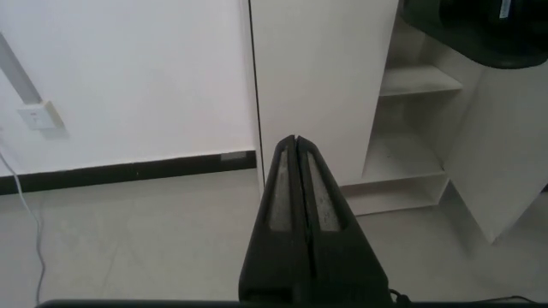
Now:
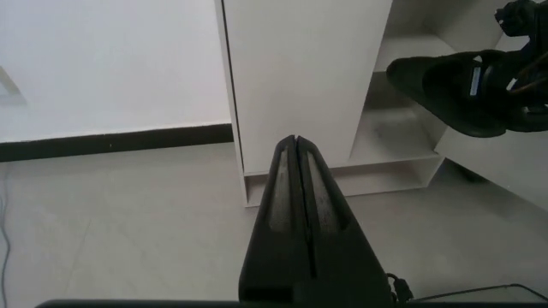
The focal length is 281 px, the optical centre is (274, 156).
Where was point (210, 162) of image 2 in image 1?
[230, 186]
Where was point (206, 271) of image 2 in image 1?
[232, 288]
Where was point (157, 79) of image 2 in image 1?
[185, 111]
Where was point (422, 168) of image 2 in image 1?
[432, 187]
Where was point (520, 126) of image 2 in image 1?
moved
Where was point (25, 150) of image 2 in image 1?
[60, 178]
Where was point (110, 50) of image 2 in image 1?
[145, 86]
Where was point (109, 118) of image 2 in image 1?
[139, 147]
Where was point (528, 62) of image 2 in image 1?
moved
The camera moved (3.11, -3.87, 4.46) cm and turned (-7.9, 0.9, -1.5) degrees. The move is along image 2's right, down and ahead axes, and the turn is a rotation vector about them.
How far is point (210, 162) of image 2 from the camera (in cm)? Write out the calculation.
Same point in image 1: (230, 186)
Lens distortion: small
Corrected for the turn = (230, 186) rotated by (7.9, -0.9, 1.5) degrees = (225, 146)
Parallax in y = 146 - 162 = -16 px
Pixels from centre = 146 - 156 = -10 px
Depth = (focal length * move down - pixels from centre * move ahead) / parallax = (281 * (-3.87) - (-10) * 4.46) / (-16) = (-1087.47 - (-44.6)) / (-16) = -1042.87 / (-16) = 65.2 cm
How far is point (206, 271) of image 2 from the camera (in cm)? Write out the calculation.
Same point in image 1: (232, 288)
Lens distortion: small
Corrected for the turn = (232, 288) rotated by (7.9, -0.9, 1.5) degrees = (227, 242)
Parallax in y = 242 - 271 = -29 px
Pixels from centre = 242 - 156 = 86 px
Depth = (focal length * move down - pixels from centre * move ahead) / parallax = (281 * (-3.87) - 86 * 4.46) / (-29) = (-1087.47 - 383.56) / (-29) = -1471.03 / (-29) = 50.7 cm
